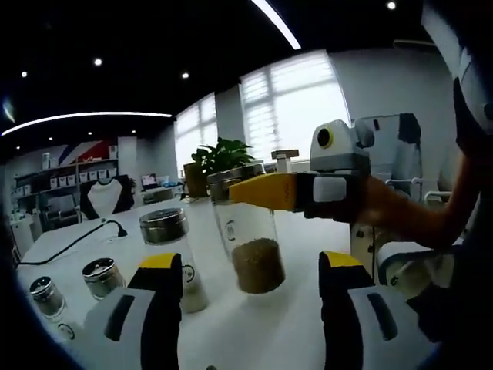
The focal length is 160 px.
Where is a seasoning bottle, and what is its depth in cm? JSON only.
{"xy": [247, 227], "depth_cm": 12.7}
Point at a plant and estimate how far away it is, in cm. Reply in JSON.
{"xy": [229, 154], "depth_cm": 89.9}
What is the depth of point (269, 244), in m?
0.132
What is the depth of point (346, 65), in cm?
157.6
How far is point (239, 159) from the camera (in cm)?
94.4
